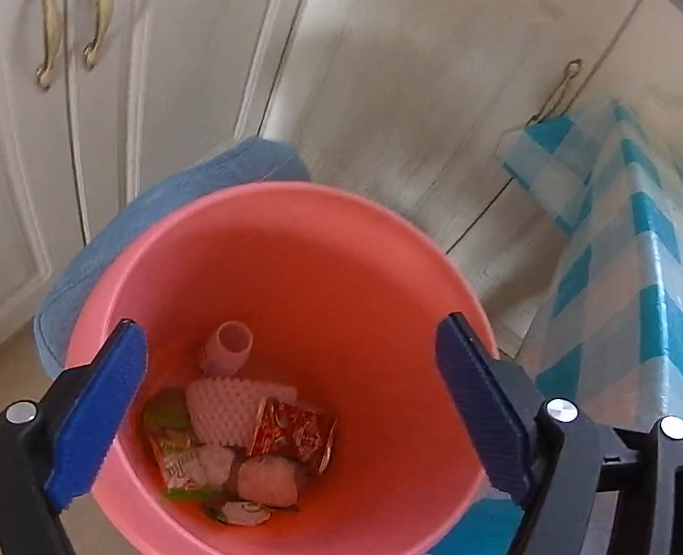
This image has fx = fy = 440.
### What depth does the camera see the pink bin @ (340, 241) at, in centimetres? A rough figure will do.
28 centimetres

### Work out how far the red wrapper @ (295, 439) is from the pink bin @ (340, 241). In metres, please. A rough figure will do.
0.19 metres

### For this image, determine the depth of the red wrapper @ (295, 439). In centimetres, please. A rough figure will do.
36 centimetres

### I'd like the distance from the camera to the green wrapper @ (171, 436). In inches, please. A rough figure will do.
13 inches

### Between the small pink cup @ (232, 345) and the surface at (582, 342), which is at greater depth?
The small pink cup @ (232, 345)

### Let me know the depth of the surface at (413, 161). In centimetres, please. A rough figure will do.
68 centimetres

